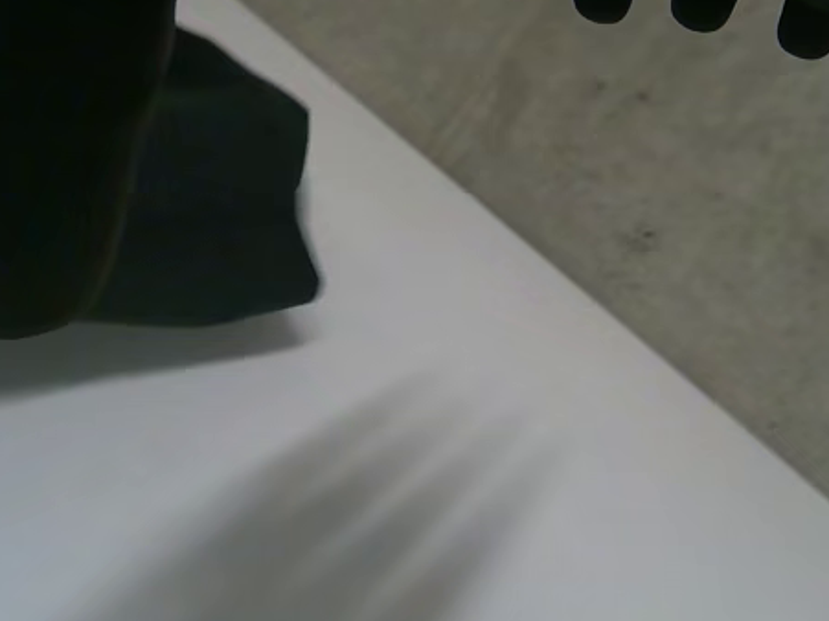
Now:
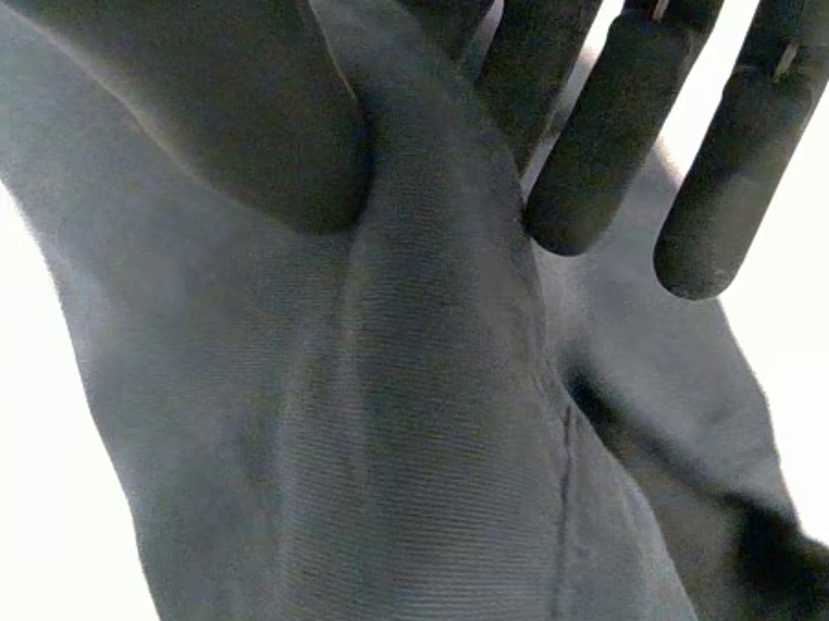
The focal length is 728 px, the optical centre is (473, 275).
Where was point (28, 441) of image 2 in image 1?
out of view
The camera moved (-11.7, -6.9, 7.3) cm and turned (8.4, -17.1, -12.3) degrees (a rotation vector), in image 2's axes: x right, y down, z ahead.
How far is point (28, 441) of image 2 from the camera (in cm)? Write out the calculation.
Same point in image 1: out of view, so can't triangulate
Depth ≈ 53.5 cm
